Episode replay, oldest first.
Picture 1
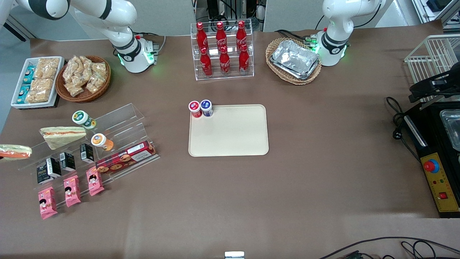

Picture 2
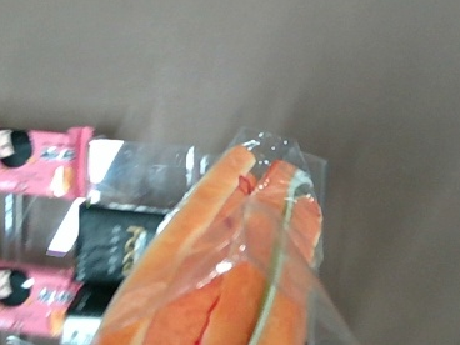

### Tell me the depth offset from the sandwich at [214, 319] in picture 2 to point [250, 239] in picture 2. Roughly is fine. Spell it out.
twenty-two millimetres

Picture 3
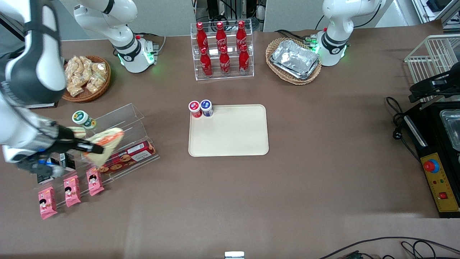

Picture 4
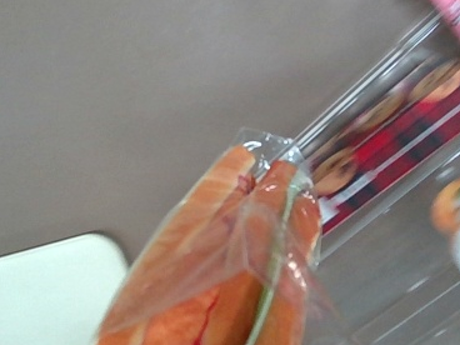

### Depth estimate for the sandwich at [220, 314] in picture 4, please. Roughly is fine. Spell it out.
one hundred nine millimetres

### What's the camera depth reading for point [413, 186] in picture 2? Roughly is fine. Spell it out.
four hundred forty-one millimetres

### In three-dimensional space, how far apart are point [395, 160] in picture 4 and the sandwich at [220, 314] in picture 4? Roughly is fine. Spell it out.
two hundred ninety-four millimetres

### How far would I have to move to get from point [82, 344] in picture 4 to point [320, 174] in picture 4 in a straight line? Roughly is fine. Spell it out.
three hundred ninety millimetres

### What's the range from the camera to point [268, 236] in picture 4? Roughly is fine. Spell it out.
one hundred thirty-five millimetres

